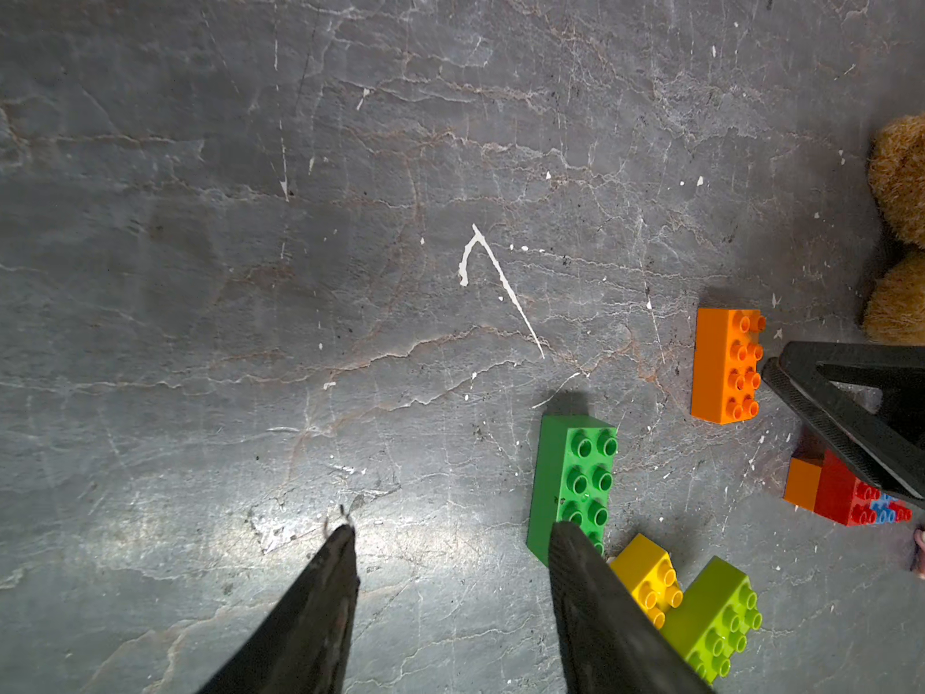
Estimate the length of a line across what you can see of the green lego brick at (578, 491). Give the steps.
True size ≈ 3.5 cm
Opposite edges: (534, 486), (607, 495)
Size in pixels = √((607 − 534)² + (495 − 486)²) = 74 px
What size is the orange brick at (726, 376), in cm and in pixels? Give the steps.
True size ≈ 6.3 cm
Opposite edges: (723, 424), (732, 310)
Size in pixels = √((732 − 723)² + (424 − 310)²) = 114 px
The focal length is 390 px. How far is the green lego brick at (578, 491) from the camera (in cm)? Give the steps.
Distance from the camera = focal length × true size ÷ size in pixels = 390 × 3.5 ÷ 74 = 18.4 cm
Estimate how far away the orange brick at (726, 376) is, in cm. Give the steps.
Distance from the camera = focal length × true size ÷ size in pixels = 390 × 6.3 ÷ 114 = 21.6 cm
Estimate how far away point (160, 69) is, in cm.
11.9
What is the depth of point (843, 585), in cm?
35.9
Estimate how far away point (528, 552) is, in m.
0.198
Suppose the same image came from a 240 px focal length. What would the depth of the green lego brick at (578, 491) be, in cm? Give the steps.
Distance from the camera = focal length × true size ÷ size in pixels = 240 × 3.5 ÷ 74 = 11.4 cm
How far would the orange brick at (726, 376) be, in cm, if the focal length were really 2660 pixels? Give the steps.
Distance from the camera = focal length × true size ÷ size in pixels = 2660 × 6.3 ÷ 114 = 147.0 cm
